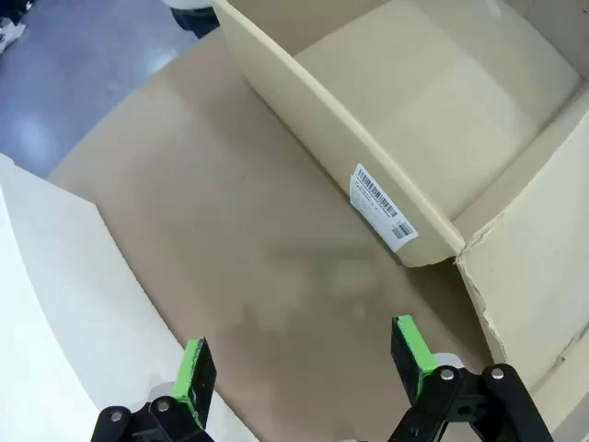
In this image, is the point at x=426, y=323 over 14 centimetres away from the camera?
yep
